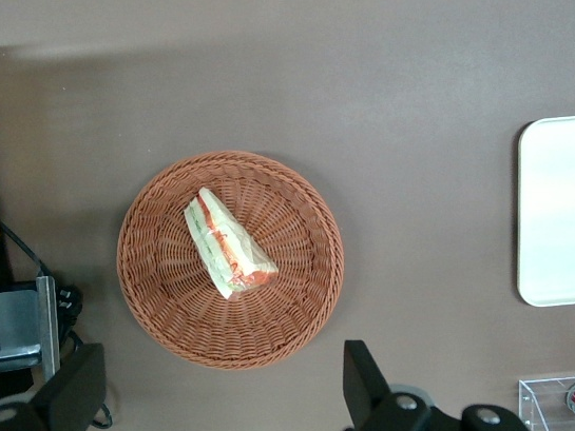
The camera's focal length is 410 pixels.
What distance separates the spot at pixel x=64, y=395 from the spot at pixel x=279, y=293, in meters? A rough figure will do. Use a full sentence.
As the crow flies, the spot at pixel x=64, y=395 to the spot at pixel x=279, y=293 is 0.47 m.

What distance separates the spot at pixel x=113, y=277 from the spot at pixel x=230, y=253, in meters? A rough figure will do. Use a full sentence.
As the crow flies, the spot at pixel x=113, y=277 to the spot at pixel x=230, y=253 is 0.23 m.

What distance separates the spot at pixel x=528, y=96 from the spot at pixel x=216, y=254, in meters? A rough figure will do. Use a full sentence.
As the crow flies, the spot at pixel x=528, y=96 to the spot at pixel x=216, y=254 is 0.46 m.

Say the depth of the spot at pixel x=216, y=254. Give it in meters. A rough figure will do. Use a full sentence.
The z-distance from the camera to the spot at pixel x=216, y=254 is 0.46 m.

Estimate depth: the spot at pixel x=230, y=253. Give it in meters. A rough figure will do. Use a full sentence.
From where the picture was taken, the spot at pixel x=230, y=253 is about 0.46 m away.

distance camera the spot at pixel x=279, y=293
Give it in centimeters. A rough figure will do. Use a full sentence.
In this image, the depth of the spot at pixel x=279, y=293 is roughly 58 cm.

